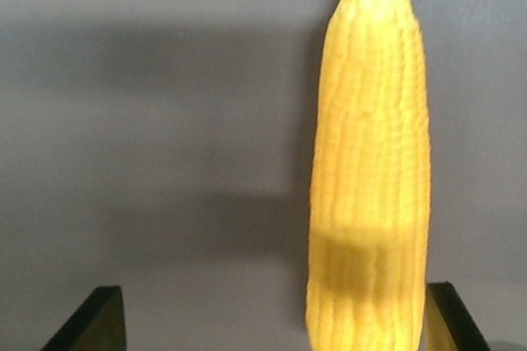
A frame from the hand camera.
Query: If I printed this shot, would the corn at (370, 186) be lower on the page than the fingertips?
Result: No.
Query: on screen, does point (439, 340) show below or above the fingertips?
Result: In the 2D image, point (439, 340) is below the fingertips.
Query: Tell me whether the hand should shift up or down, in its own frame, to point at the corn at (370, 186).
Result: Move the gripper up.
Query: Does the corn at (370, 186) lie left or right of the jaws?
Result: Looks like right.
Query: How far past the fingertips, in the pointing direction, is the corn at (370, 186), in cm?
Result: 2.2 centimetres along the approach axis.
